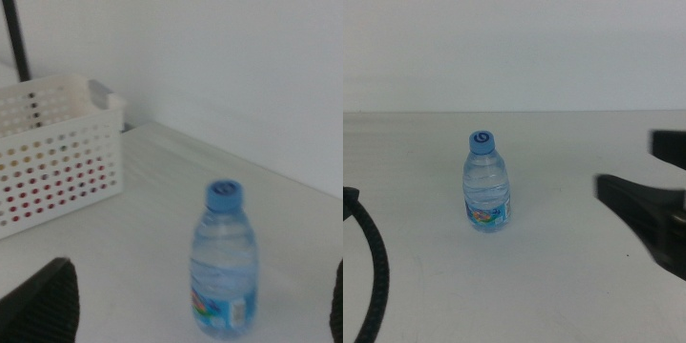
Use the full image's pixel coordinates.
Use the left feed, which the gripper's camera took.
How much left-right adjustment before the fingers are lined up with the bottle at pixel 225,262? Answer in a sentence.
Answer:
Lining my fingers up with the bottle at pixel 225,262 takes a sideways move of 2.6 centimeters to the right.
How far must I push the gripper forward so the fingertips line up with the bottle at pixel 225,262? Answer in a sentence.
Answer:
Ignoring sideways offset, the bottle at pixel 225,262 is ahead of the fingertips along the approach axis by 21.5 centimeters.
